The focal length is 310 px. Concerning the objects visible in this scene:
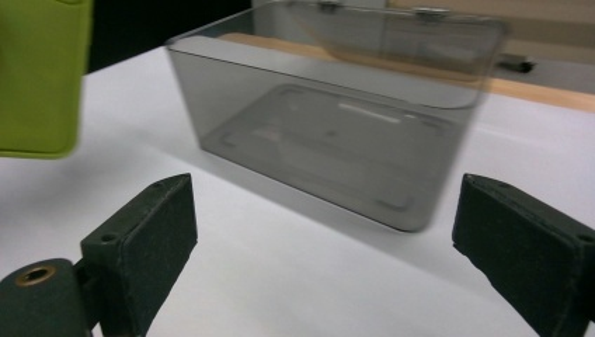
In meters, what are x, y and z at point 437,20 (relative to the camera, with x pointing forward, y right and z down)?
(0.271, 0.126, -0.134)

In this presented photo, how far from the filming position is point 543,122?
0.993ft

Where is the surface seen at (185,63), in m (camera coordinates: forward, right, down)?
(0.233, -0.085, -0.081)

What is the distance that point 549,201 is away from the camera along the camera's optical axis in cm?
22.7

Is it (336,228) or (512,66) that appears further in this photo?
(512,66)

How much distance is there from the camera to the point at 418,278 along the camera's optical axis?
186 mm

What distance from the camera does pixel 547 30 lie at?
3.578 feet

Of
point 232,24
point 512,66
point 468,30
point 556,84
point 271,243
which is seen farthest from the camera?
point 512,66

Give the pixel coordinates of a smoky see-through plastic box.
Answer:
(330,134)

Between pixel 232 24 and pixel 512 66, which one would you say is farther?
pixel 512 66

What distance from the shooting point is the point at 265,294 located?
183 millimetres

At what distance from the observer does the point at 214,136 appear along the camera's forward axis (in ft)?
0.888

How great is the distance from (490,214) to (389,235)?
0.133 meters

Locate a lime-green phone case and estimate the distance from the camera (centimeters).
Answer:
(42, 77), 20.7 centimeters

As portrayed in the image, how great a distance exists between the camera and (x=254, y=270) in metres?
0.196

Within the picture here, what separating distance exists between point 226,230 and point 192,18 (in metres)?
1.333

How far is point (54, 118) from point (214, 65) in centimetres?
11.9

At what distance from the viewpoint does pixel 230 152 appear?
27.2cm

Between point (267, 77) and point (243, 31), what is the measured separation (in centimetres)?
14.2
